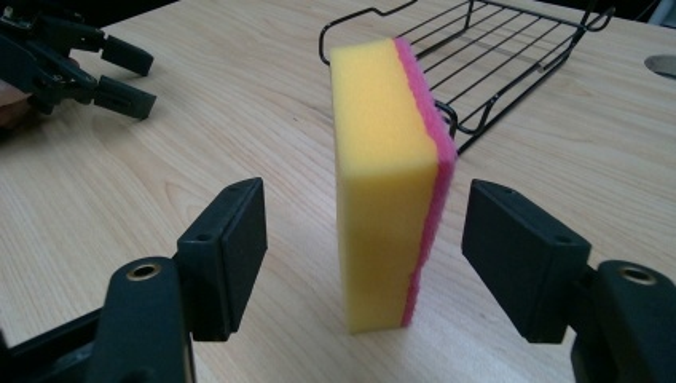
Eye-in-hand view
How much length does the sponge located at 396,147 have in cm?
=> Around 12.3 centimetres
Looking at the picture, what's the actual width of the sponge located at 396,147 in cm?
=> Around 2.9 centimetres
